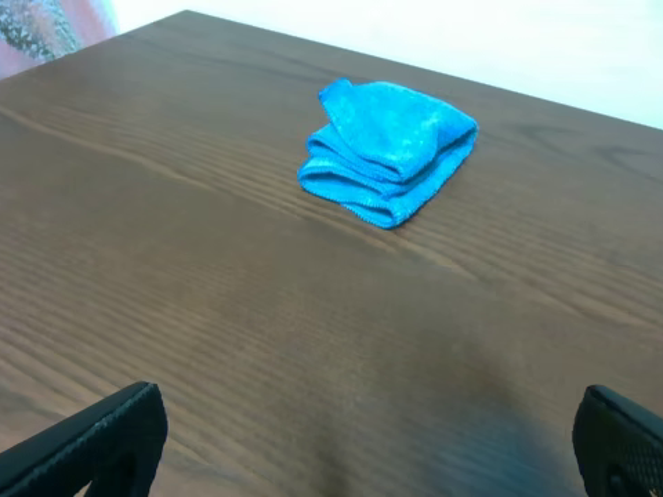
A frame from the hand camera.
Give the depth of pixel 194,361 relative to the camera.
About 26 cm.

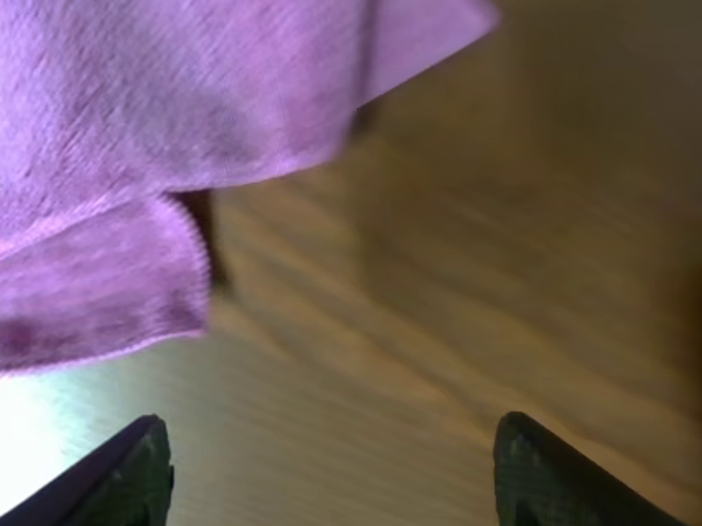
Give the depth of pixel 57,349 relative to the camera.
About 18 cm.

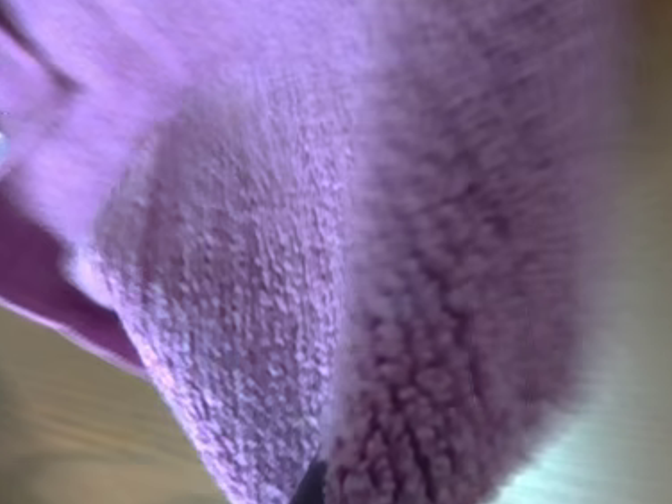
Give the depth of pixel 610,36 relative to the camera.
About 15 cm.

